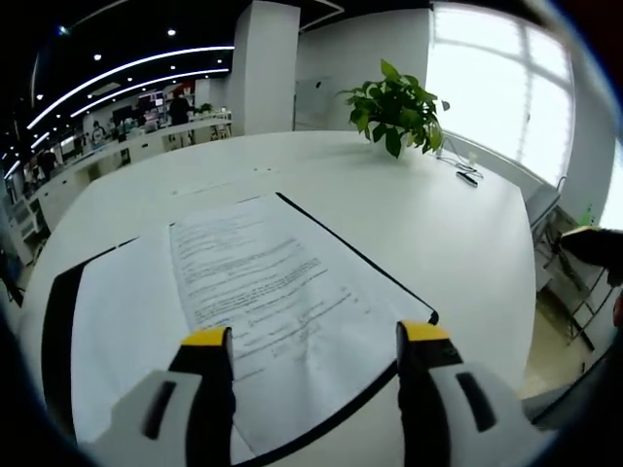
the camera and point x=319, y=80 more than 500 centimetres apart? no
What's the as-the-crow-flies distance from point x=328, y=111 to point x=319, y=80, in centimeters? 57.5 centimetres
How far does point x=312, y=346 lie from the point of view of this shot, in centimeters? 13.4 centimetres
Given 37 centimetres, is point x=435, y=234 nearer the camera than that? yes
